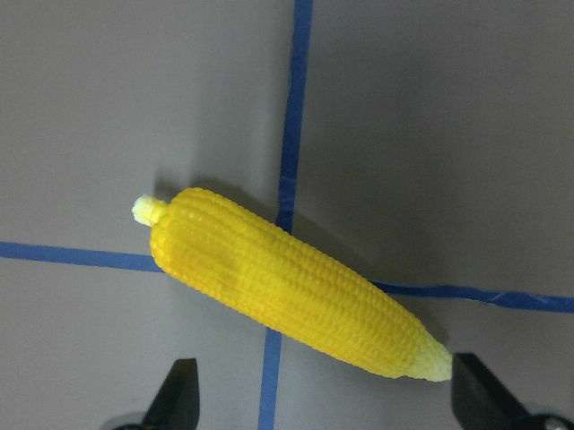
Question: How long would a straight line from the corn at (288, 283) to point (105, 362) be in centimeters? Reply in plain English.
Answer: About 15.8cm, straight-line.

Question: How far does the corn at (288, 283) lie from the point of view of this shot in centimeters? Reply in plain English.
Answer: 22.9cm, roughly.

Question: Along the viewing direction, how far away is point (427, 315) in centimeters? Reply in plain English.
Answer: Roughly 27.9cm.

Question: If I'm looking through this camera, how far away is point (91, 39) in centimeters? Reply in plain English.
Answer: About 25.3cm.

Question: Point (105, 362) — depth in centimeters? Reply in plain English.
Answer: It's about 29.3cm away.

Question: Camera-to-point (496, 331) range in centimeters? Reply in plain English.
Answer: About 28.1cm from the camera.

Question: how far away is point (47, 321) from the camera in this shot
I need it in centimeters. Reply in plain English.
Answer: It's 28.8cm away.

